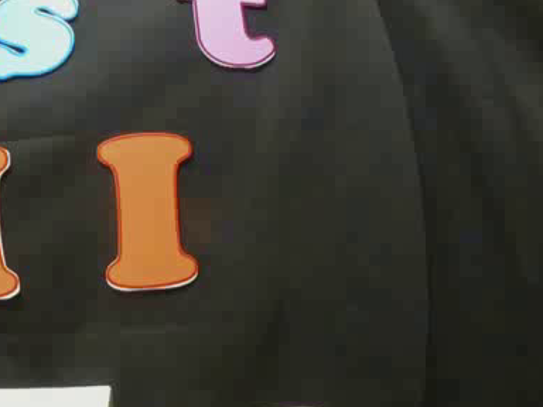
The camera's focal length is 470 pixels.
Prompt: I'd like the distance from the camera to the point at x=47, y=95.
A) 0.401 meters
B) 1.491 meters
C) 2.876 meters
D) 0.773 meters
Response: D

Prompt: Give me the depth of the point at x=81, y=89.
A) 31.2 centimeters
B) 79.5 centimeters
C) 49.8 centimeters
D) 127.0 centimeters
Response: B

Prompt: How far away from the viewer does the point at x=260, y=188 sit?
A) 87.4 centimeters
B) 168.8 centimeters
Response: A

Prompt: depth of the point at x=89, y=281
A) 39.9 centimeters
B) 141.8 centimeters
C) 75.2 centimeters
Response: C

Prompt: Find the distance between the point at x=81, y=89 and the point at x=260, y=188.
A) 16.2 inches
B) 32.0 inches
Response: A

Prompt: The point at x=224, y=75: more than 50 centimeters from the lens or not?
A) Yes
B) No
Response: A

